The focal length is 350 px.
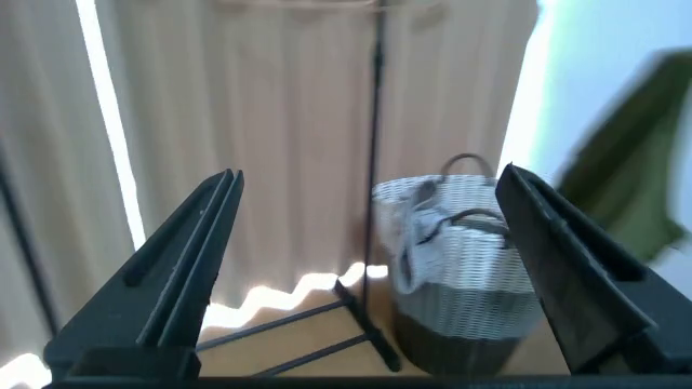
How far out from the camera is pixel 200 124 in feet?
2.84

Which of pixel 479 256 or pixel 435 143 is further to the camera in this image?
pixel 435 143

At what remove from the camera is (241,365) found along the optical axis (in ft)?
3.17

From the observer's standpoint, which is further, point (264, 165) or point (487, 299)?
point (264, 165)

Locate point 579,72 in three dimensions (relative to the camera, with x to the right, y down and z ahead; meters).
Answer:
(0.848, -0.423, 1.236)

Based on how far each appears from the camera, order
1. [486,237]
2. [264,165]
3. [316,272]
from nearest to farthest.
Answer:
[486,237], [264,165], [316,272]

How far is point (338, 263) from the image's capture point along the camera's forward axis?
1.27 meters

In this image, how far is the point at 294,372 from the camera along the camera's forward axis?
3.136ft

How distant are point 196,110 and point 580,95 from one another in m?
1.27

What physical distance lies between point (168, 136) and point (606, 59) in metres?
1.37

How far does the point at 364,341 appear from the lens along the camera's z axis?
1048mm

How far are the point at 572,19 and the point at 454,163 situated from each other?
0.63m

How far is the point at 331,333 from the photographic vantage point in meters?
1.08

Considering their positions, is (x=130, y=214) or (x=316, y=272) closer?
(x=130, y=214)

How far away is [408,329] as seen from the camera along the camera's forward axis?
0.96 metres

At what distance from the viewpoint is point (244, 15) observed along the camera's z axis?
0.82 metres

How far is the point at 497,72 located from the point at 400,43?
46.6cm

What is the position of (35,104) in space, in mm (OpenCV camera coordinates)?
(-631, -183, 736)

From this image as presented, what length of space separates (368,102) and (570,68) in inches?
30.83

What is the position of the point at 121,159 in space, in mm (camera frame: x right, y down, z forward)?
(-499, -76, 812)

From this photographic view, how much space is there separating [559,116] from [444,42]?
1.843ft

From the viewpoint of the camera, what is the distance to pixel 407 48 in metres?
1.06

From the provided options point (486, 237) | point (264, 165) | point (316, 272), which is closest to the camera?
point (486, 237)
